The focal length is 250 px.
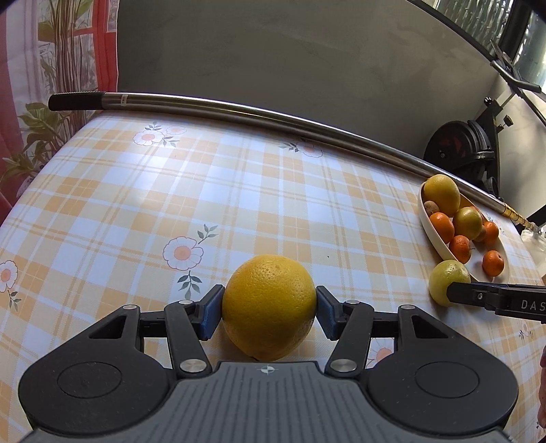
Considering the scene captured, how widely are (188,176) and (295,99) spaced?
3.889 ft

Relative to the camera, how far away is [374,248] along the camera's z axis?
0.790ft

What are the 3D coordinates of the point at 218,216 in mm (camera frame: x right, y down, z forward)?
(-43, -12, 221)

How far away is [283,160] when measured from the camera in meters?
0.300

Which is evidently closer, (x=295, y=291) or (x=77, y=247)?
(x=295, y=291)

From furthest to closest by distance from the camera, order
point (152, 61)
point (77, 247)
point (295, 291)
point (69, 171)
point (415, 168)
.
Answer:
point (152, 61), point (415, 168), point (69, 171), point (77, 247), point (295, 291)

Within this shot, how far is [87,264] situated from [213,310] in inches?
4.73

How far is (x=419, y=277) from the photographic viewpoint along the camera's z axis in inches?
9.05

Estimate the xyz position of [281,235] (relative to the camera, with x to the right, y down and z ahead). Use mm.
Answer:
(11, 4, 223)

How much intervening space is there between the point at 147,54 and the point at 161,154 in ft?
4.032

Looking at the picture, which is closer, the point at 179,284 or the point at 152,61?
the point at 179,284

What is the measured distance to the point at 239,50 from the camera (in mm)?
1019

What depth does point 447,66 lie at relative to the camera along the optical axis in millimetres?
924

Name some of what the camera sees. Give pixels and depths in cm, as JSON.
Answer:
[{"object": "large round yellow-orange citrus fruit", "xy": [269, 308], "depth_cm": 11.5}, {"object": "orange-and-white checked tablecloth", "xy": [238, 190], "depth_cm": 24.8}]

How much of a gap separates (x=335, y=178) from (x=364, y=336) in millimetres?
254

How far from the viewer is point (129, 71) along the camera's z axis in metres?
1.046

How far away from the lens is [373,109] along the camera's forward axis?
121.6 centimetres

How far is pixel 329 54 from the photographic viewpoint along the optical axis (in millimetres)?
1012
